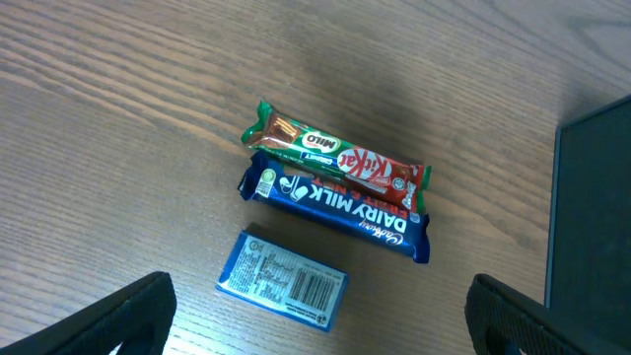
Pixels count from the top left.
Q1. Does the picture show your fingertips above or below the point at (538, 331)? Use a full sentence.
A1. In the picture, the fingertips are above the point at (538, 331).

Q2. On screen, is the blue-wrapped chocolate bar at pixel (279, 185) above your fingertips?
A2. Yep.

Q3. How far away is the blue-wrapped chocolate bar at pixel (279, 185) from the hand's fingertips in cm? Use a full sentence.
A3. The gap between the jaw tips and the blue-wrapped chocolate bar at pixel (279, 185) is about 13.1cm.

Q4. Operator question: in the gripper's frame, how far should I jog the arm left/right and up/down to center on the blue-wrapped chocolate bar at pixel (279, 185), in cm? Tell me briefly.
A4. It's 2.6cm left and 3.0cm down.

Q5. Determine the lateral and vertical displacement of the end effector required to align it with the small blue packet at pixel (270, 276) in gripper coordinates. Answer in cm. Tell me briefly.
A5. You'd move 2.9cm left and 7.1cm down.

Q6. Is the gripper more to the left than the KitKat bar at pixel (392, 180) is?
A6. yep

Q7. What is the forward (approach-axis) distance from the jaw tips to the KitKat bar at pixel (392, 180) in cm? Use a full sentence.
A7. The fingertips would draw level with the KitKat bar at pixel (392, 180) after a forward move of 13.6cm.

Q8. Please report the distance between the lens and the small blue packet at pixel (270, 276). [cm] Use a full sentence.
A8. The distance between the lens and the small blue packet at pixel (270, 276) is 19.9cm.

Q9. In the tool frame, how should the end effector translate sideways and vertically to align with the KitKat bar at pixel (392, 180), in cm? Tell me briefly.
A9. Move 5.4cm right and 3.2cm down.

